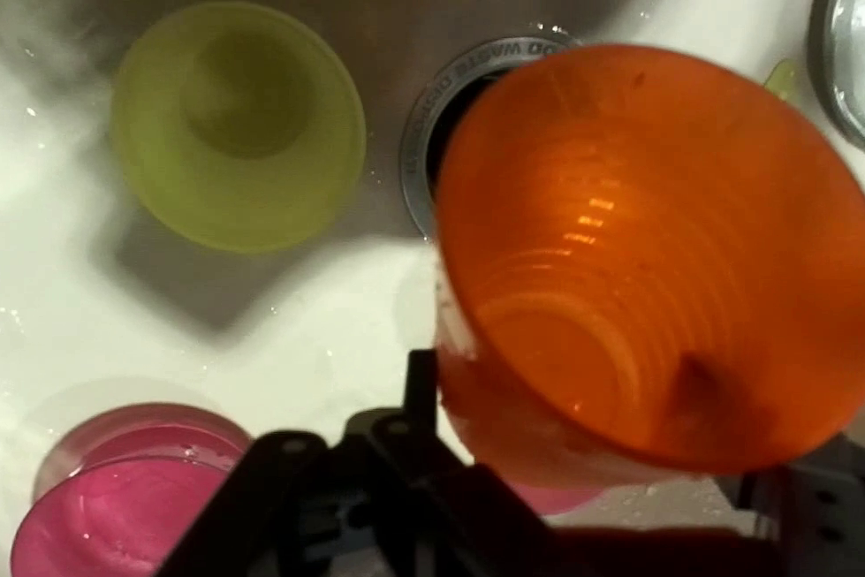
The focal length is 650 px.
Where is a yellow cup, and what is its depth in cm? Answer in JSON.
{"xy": [239, 127], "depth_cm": 26.8}
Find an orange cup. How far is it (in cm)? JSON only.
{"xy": [667, 280], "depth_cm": 14.7}
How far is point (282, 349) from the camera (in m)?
0.332
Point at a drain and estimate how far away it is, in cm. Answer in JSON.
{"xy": [479, 68], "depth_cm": 28.6}
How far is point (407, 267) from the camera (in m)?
0.326
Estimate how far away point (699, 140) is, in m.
0.117
